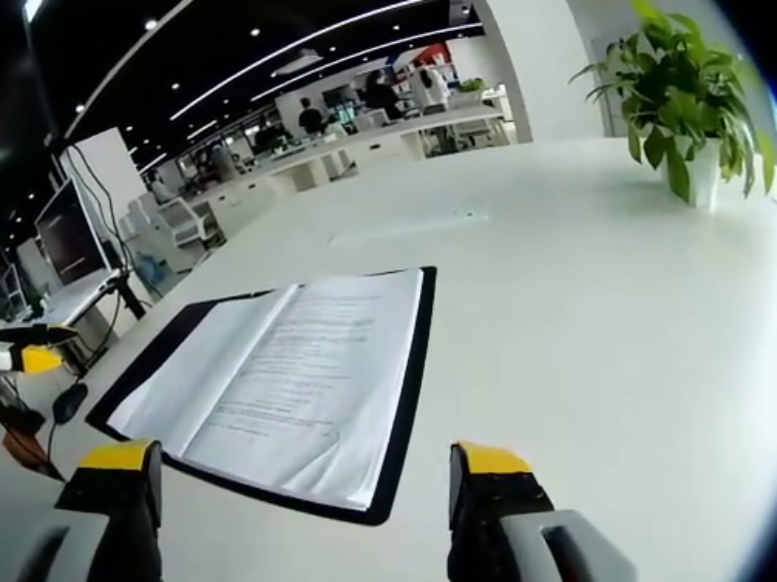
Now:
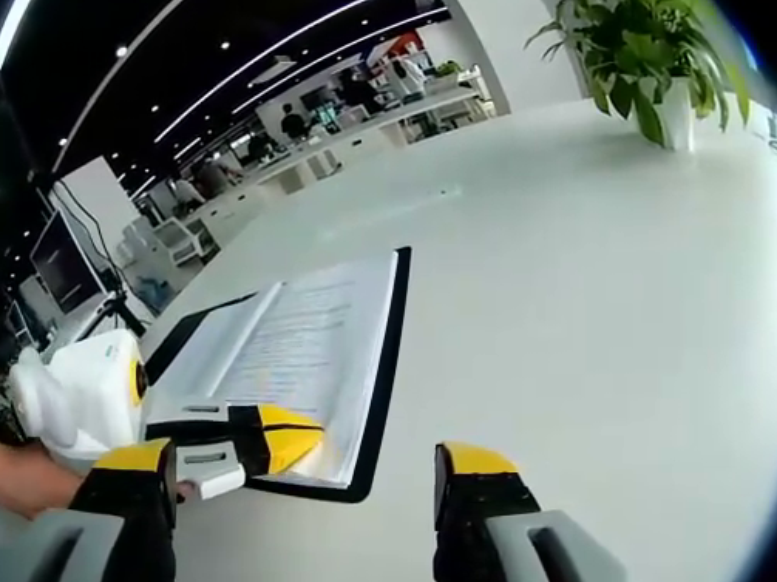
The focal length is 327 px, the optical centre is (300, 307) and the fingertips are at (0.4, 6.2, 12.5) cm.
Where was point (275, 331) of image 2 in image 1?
[291, 336]
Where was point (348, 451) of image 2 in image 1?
[368, 471]
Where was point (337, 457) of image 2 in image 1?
[356, 476]
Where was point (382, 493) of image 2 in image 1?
[402, 515]
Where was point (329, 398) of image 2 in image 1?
[349, 414]
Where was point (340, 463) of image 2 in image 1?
[359, 483]
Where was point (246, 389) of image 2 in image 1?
[257, 394]
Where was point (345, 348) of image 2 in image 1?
[367, 364]
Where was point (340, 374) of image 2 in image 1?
[361, 390]
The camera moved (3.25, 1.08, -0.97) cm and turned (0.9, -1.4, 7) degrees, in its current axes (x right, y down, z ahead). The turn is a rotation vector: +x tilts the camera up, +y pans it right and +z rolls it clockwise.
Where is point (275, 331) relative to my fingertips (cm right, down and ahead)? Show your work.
Same point in image 1: (291, 336)
Lens distortion: small
With the camera's turn undone = (291, 336) rotated by (-0.9, 1.4, -7) degrees = (303, 342)
Shift in x = 303 − 275 = 28 px
Pixels from centre = 303 − 300 = 3 px
Depth = (focal length × move right − pixels from centre × move ahead) / shift = (327 × 3.25 − 3 × (-0.97)) / 28 = (1062.75 − (-2.91)) / 28 = 1065.66 / 28 = 38.1 cm
Right of the camera = (x − centre x) × depth / focal length = (275 − 300) × 38.1 / 327 = -2.9 cm
Down from the camera = (y − centre y) × depth / focal length = (331 − 307) × 38.1 / 327 = 2.8 cm
From the fingertips = (right, down, depth) − fingertips = (-2.9, 2.8, 38.1) − (0.4, 6.2, 12.5) = (-3.3, -3.4, 25.6) cm
Between the fingers? no
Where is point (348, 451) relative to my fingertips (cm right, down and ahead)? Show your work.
Same point in image 1: (368, 471)
Lens distortion: too large to triangulate
Depth ≈ 20.3 cm
Right of the camera ≈ 3.2 cm
Down from the camera ≈ 9.7 cm
From the fingertips = (right, down, depth) − fingertips = (3.2, 9.7, 20.3) − (0.4, 6.2, 12.5) = (2.8, 3.5, 7.8) cm
Between the fingers? no
